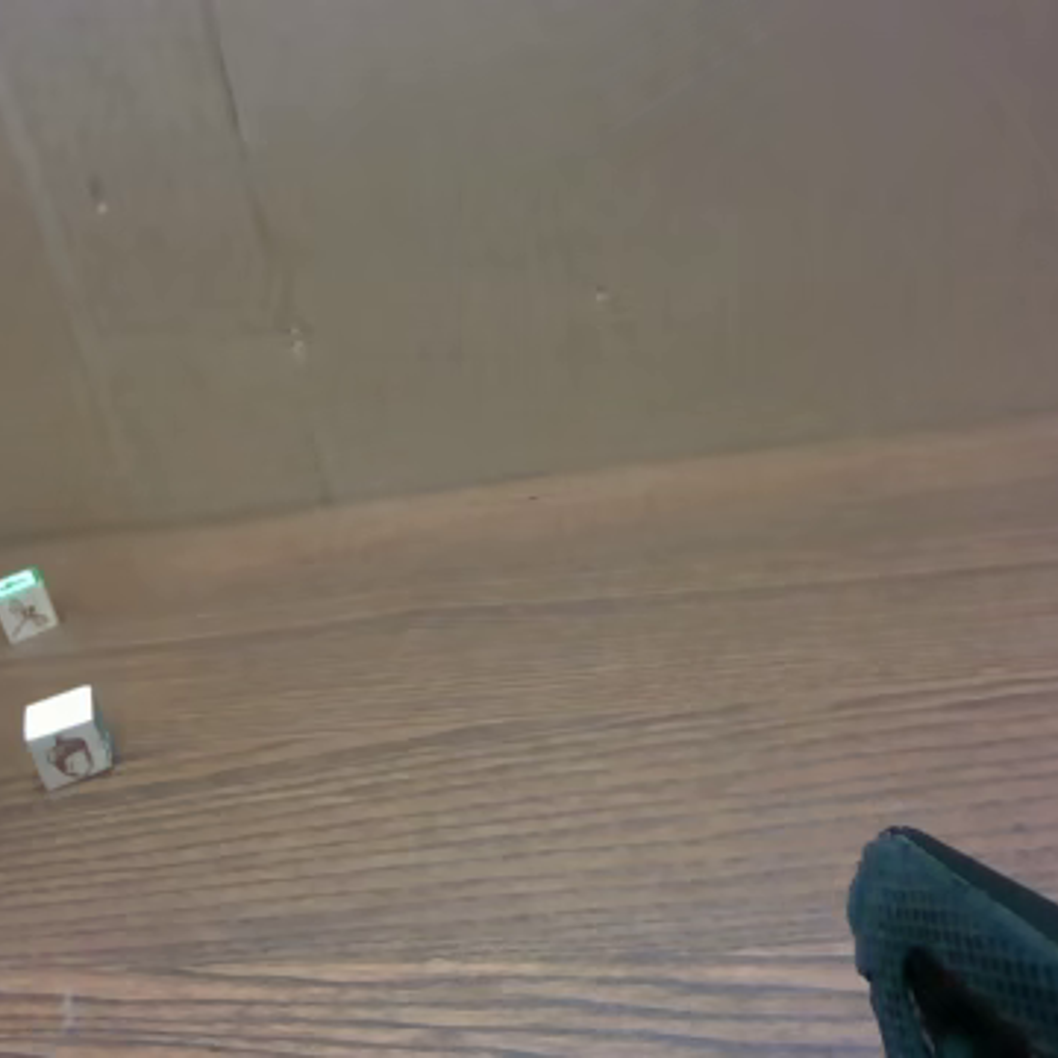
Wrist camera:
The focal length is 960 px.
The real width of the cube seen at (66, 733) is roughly 1.4 inches.
